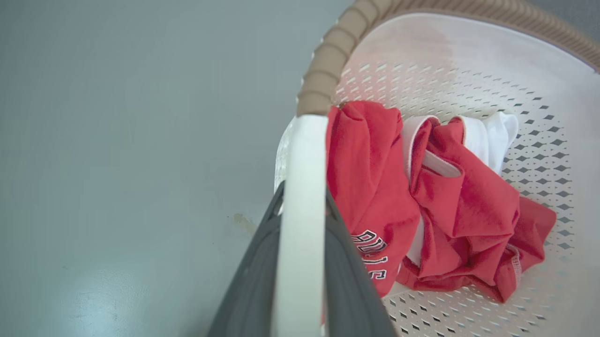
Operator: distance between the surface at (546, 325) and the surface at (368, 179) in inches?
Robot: 7.4
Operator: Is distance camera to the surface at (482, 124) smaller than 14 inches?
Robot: Yes.
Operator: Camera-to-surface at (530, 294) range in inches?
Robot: 7.3
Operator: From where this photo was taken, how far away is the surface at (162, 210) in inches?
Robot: 7.1
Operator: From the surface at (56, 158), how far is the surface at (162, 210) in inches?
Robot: 3.5
